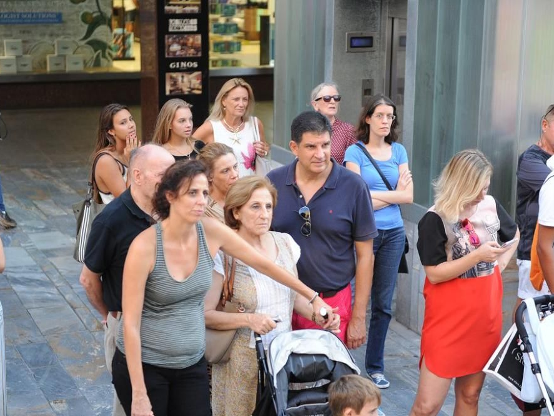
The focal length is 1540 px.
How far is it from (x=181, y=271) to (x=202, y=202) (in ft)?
1.19

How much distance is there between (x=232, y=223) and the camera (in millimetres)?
8330

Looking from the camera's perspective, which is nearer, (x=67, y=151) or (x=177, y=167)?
(x=177, y=167)

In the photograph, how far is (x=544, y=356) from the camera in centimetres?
796

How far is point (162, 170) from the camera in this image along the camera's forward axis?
778cm

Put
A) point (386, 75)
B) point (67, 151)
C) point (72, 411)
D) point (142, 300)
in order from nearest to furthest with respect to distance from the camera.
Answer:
1. point (142, 300)
2. point (72, 411)
3. point (386, 75)
4. point (67, 151)

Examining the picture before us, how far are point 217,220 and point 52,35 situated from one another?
90.4ft

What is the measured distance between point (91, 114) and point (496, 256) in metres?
24.7

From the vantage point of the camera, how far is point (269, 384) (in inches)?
296

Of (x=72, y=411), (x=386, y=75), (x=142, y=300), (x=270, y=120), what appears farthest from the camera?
(x=270, y=120)

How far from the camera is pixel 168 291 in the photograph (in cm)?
706

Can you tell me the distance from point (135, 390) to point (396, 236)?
4.59m

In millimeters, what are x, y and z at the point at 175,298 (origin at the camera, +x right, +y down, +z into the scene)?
(-468, 419, 7134)

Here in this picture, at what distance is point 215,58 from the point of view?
3564cm

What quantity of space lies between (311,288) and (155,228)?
2.29 meters

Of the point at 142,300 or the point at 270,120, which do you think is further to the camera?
the point at 270,120

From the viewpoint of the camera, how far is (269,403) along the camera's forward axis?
755 cm

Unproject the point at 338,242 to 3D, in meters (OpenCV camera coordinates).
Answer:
(0.37, 0.20, 9.19)

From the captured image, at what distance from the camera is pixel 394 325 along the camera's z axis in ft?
44.1

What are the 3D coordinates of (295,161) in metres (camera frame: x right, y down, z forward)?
(0.12, -0.29, 9.57)

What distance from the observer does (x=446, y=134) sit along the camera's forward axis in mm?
12710

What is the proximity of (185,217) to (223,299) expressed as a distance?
1251mm

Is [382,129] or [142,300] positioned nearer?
[142,300]
